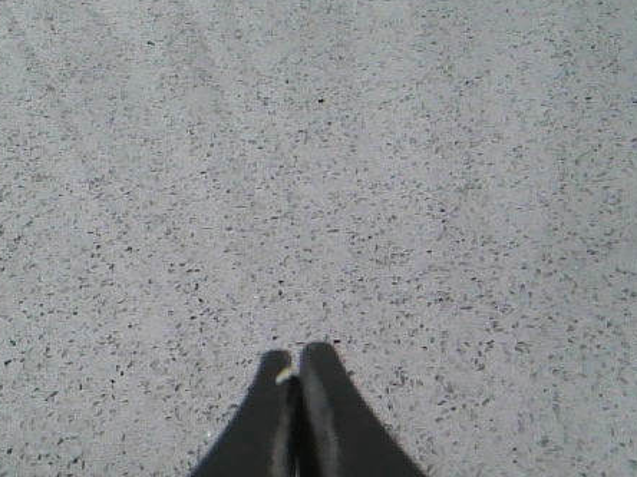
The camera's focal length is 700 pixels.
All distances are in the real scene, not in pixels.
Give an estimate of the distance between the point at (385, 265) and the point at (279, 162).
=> 3.2 inches
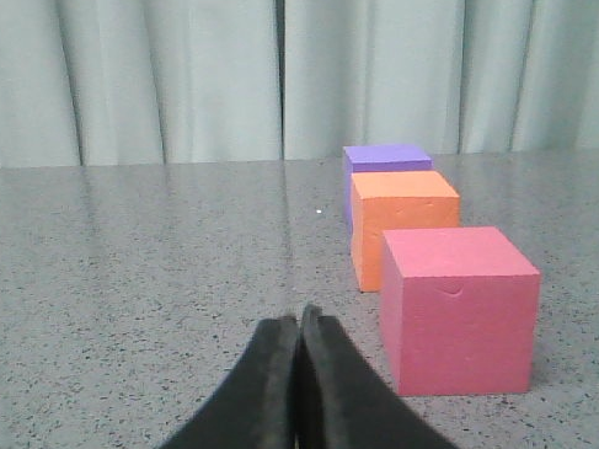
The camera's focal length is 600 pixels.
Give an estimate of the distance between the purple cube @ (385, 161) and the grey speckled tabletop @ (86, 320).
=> 9.3 inches
